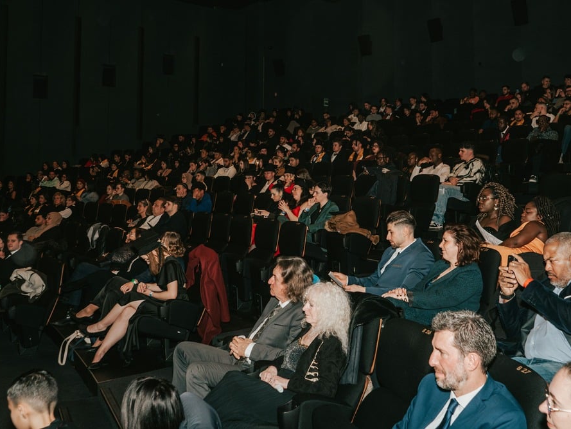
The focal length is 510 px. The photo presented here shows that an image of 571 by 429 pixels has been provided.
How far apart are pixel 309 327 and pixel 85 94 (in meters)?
12.6

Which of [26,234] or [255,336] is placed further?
[26,234]

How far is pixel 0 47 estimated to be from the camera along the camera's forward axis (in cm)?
1232

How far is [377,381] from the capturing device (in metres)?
2.35

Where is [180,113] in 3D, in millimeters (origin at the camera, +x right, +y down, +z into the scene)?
(-3123, -2988, 14963)

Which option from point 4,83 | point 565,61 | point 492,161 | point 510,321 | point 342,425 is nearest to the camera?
point 342,425

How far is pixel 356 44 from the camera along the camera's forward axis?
13.2 m

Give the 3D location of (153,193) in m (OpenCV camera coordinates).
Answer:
(-2.04, -0.33, 7.79)

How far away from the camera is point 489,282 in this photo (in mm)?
3073

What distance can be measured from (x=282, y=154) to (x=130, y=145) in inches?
289

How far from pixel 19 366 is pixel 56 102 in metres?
10.4

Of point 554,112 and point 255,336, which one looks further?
point 554,112

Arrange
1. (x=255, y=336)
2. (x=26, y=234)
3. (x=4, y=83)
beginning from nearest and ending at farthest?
(x=255, y=336) < (x=26, y=234) < (x=4, y=83)

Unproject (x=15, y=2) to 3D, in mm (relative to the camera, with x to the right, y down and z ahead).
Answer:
(-6631, -5181, 12352)

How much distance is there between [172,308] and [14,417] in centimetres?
165

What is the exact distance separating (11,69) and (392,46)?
9510mm

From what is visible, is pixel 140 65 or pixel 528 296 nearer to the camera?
pixel 528 296

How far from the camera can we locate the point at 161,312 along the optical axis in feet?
12.4

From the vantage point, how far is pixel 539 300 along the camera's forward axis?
86.1 inches

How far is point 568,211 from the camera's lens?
3.91m

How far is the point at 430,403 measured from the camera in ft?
6.14

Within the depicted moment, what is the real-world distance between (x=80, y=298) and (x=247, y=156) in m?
4.42

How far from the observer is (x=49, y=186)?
10878mm
